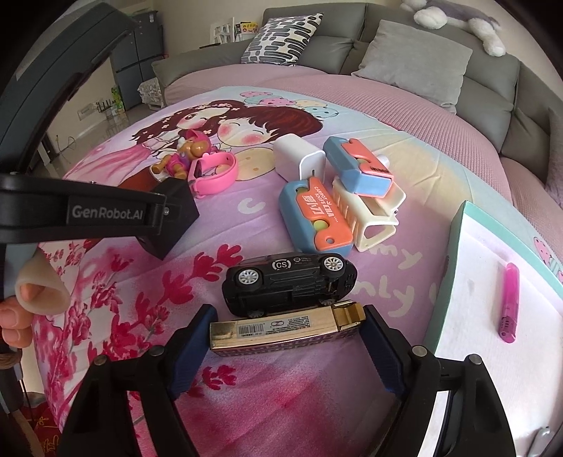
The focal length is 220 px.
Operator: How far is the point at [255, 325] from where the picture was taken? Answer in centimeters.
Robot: 10.2
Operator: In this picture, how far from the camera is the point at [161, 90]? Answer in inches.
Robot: 36.5
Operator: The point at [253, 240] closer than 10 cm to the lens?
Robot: no
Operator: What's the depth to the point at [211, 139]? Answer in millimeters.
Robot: 254
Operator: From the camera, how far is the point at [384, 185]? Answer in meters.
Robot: 0.139
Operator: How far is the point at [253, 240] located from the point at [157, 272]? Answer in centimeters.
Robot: 7.5
